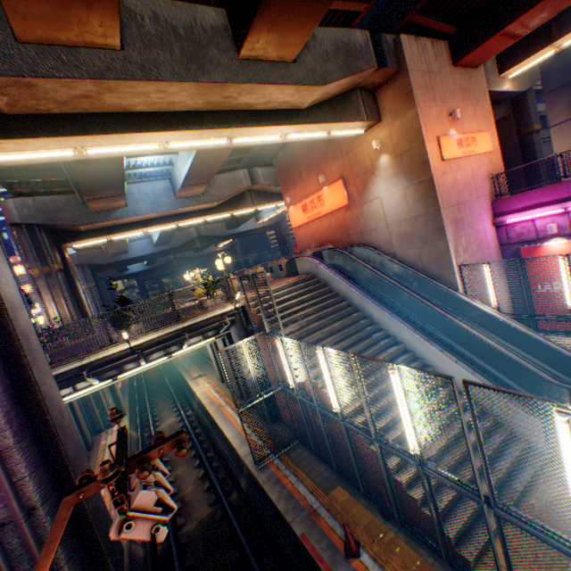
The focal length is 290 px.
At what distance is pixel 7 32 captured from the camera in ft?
20.5

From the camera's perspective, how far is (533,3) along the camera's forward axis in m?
10.9

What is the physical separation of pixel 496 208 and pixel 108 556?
2056cm

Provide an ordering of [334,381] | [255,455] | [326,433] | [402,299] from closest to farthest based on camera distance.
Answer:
[334,381], [326,433], [255,455], [402,299]

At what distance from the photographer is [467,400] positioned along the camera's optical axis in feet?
15.3

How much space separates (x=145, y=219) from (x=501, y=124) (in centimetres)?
2692

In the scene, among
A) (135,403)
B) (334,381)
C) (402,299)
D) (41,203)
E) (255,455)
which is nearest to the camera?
(334,381)

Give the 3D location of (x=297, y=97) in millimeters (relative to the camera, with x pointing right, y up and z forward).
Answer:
(448, 6984, 10617)

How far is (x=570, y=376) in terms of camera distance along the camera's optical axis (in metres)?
10.2

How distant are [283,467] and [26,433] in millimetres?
8017

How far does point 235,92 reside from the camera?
30.0 ft

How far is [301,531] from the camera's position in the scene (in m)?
8.15

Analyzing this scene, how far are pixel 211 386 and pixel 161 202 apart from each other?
13.8m

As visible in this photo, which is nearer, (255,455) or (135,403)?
(255,455)

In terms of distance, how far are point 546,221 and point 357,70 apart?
35.6ft

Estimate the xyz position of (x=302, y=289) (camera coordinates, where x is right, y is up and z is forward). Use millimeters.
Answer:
(846, -195, 13875)

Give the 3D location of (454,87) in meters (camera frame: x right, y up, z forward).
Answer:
(8.16, 9.53, 13.77)

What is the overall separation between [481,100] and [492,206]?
561cm

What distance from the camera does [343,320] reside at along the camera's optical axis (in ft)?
39.1

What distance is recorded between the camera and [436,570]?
6340mm

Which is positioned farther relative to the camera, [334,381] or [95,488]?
[334,381]

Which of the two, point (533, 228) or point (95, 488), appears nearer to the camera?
point (95, 488)

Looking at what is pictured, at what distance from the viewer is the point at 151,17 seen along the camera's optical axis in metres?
7.68
